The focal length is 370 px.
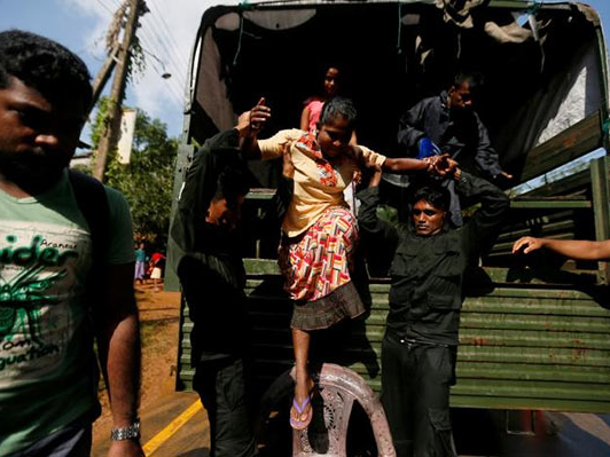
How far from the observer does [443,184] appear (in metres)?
2.90

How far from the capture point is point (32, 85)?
107 centimetres

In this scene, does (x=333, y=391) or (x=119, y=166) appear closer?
(x=333, y=391)

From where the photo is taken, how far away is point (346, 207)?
8.20 ft

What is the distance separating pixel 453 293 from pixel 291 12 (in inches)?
95.8

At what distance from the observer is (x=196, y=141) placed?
3185 mm

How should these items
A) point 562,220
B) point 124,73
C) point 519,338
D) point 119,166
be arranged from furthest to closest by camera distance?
point 119,166 > point 124,73 > point 562,220 > point 519,338

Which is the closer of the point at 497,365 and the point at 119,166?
the point at 497,365

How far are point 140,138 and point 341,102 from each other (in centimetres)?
3450

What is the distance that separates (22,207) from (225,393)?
4.67ft

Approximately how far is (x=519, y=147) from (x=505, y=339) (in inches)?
94.0

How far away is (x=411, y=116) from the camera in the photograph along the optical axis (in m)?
3.35

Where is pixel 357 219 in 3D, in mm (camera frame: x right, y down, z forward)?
(364, -64, 2565)

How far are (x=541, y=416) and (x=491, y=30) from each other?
4071 mm

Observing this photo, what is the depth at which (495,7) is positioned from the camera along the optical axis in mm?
2807

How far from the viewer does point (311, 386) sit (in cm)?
223

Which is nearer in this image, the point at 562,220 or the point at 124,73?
the point at 562,220

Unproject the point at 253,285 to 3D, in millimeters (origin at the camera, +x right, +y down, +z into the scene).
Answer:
(-365, 413, 2693)

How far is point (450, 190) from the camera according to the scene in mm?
2949

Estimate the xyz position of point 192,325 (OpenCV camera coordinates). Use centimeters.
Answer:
(-79, 68, 264)

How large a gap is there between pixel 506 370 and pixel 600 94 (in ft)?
6.99

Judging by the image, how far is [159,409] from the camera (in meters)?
4.36

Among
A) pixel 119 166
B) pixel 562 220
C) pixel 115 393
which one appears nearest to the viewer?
pixel 115 393
